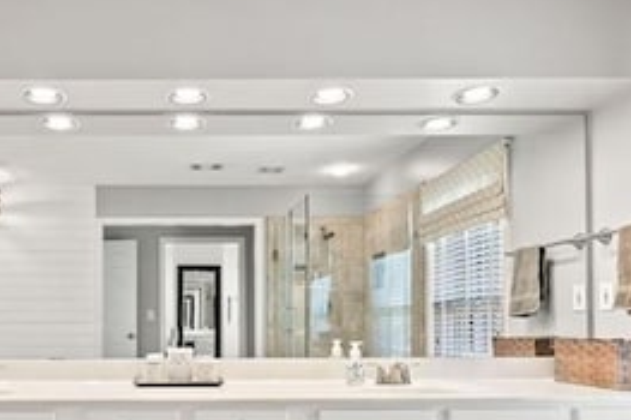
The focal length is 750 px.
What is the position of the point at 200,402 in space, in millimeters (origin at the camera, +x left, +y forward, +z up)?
(399, 2508, -665)

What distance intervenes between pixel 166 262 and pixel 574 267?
5.50ft

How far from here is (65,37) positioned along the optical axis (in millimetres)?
2736

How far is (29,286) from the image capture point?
2880mm

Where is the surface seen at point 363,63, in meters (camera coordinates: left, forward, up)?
(-0.16, 2.91, 0.52)

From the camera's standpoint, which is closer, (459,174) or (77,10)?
(77,10)

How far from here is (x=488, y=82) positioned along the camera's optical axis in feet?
9.90

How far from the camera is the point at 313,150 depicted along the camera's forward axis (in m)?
3.18

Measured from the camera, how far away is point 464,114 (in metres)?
3.28

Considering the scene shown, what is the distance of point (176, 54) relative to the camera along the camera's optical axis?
2.79 m

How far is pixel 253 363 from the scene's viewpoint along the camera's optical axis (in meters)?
3.00

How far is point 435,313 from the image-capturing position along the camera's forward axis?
3.18 metres

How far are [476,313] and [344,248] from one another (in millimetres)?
614

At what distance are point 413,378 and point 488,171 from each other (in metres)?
0.90

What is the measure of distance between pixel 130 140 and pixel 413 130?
1.16 metres

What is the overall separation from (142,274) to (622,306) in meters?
1.81

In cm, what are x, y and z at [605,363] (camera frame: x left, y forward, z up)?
(-104, 291, -58)

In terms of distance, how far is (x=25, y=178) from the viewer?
296 centimetres

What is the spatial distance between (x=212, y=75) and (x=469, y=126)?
1.12m
